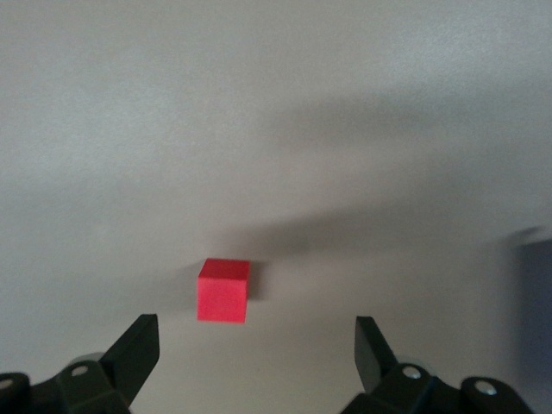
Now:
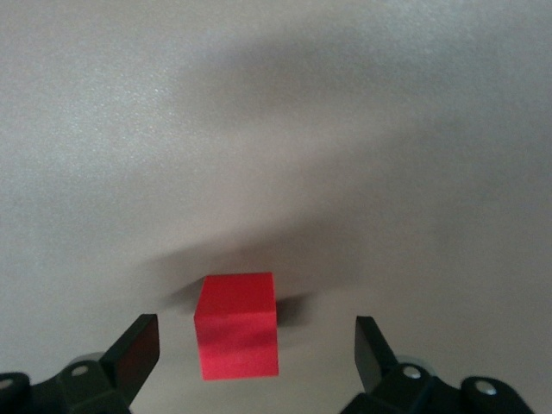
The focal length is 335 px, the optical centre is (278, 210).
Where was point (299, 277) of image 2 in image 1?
[271, 264]
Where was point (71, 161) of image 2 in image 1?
[143, 176]
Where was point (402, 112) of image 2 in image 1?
[341, 170]
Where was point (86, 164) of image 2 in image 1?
[152, 179]
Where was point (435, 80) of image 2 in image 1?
[361, 154]
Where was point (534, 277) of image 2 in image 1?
[423, 283]
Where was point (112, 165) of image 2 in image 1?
[167, 181]
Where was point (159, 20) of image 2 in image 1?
[207, 105]
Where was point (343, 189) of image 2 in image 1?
[303, 211]
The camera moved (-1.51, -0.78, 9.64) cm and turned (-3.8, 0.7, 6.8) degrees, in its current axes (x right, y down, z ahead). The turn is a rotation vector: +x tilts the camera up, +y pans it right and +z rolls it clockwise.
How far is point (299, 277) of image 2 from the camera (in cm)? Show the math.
Match in image 1: (271, 264)
Lens distortion: small
Corrected for the turn = (271, 264) rotated by (3.8, -0.7, -6.8) degrees = (272, 242)
Disparity in y = 242 - 277 = -35 px
Pixels from centre = 242 - 210 = 32 px
Depth = (focal length * move down - pixels from centre * move ahead) / disparity = (335 * (-0.78) - 32 * 9.64) / (-35) = (-261.3 - 308.48) / (-35) = -569.78 / (-35) = 16.3 cm
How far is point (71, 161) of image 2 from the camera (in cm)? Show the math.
Match in image 1: (143, 176)
Lens distortion: small
Corrected for the turn = (143, 176) rotated by (3.8, -0.7, -6.8) degrees = (133, 170)
Disparity in x = 133 - 71 = 62 px
Pixels from centre = 133 - 278 = -145 px
Depth = (focal length * move right - pixels from centre * move ahead) / disparity = (335 * (-1.51) - (-145) * 9.64) / 62 = (-505.85 - (-1397.8)) / 62 = 891.95 / 62 = 14.4 cm
